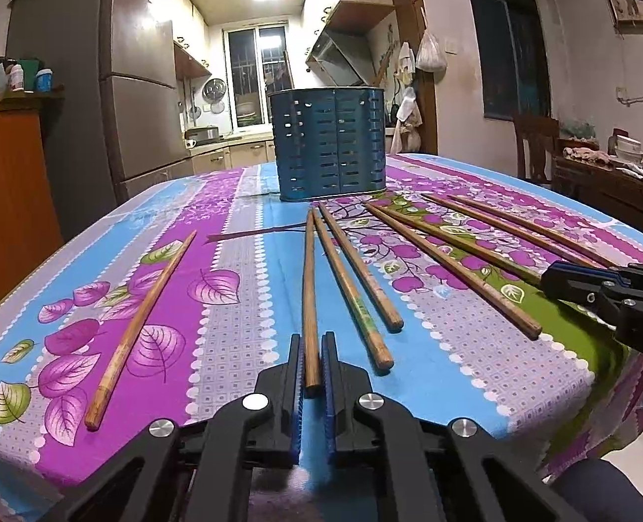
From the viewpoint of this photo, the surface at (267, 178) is 56cm away.
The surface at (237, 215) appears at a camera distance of 34cm.
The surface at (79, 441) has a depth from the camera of 8cm.
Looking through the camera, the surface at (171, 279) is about 21cm away.
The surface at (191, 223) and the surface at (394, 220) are 23cm apart.
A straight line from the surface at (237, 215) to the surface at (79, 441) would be 29cm long.
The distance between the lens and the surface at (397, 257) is 22cm.
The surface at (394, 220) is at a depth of 28cm.
